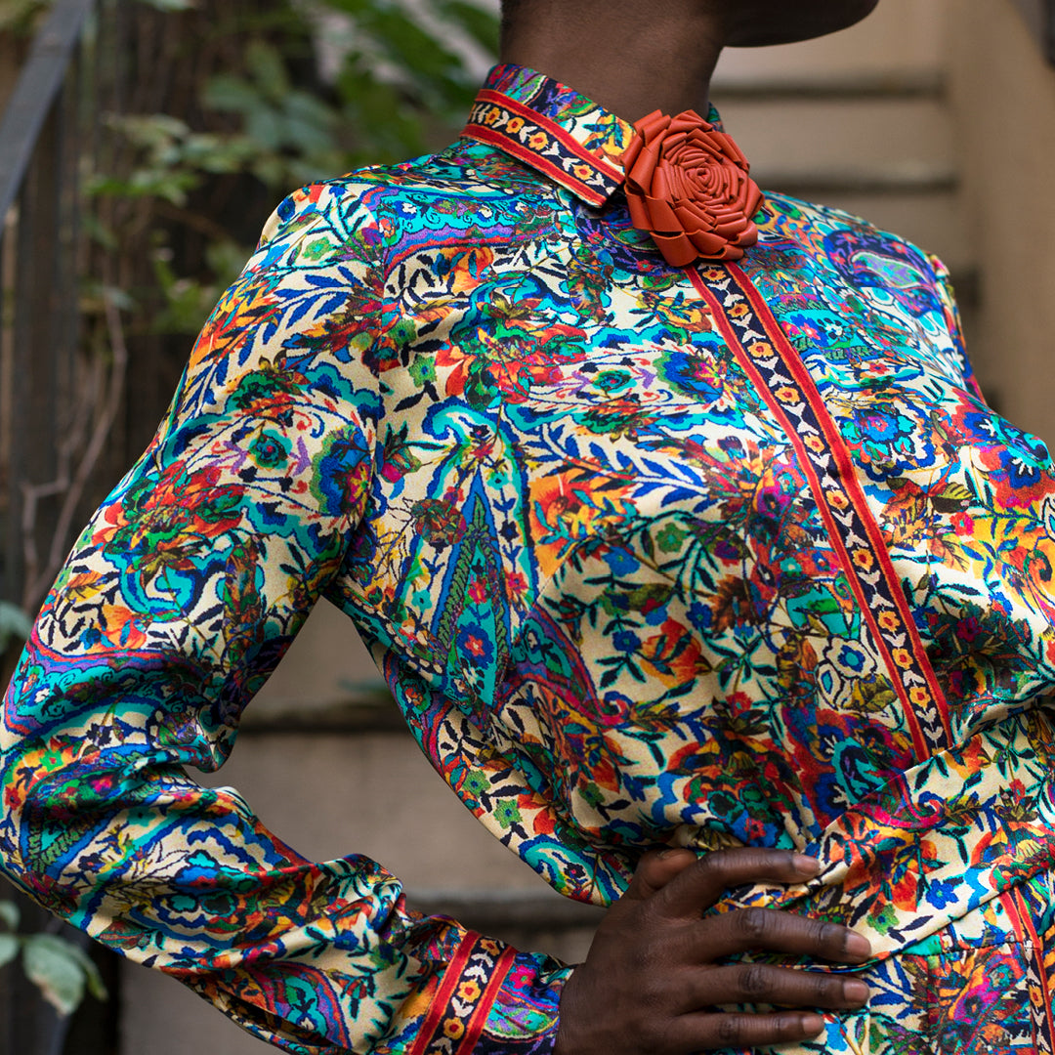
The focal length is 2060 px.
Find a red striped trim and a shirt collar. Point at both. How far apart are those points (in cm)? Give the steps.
Red striped trim: pixel (814, 479), depth ≈ 113.3 cm
Shirt collar: pixel (554, 130), depth ≈ 125.1 cm
Offset across the image ≈ 25.7 cm
Depth offset = 125.1 − 113.3 = 11.8 cm
Total distance = √(offset across the image² + depth offset²) = √(25.7² + 11.8²) = 28.3 cm
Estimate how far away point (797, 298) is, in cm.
122.8
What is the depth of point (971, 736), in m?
1.127
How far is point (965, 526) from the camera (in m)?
1.146
